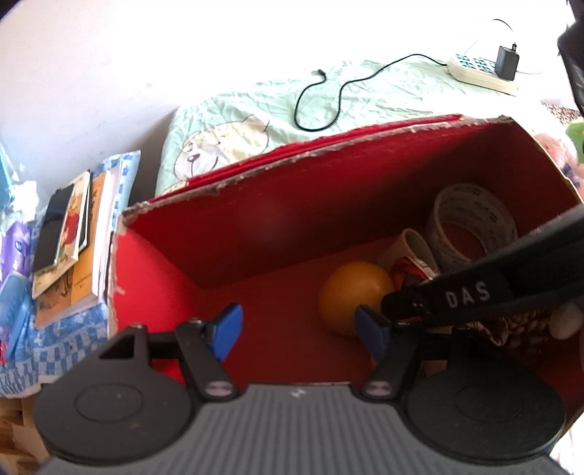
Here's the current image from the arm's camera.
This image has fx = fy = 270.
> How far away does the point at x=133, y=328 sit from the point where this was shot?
0.085 meters
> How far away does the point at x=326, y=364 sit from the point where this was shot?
0.209 meters
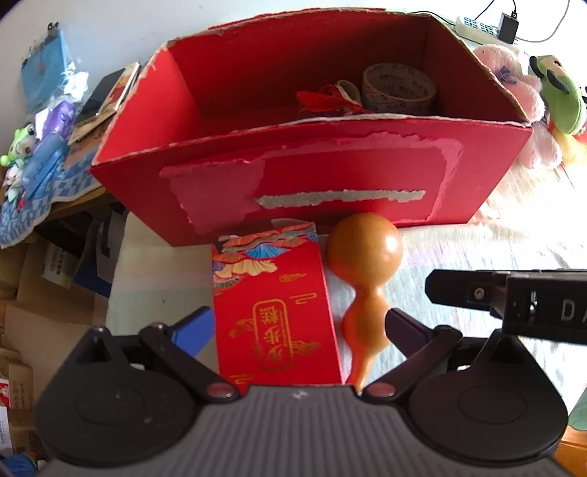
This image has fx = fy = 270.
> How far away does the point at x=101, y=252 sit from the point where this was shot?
0.730 meters
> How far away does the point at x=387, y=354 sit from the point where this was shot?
0.196 meters
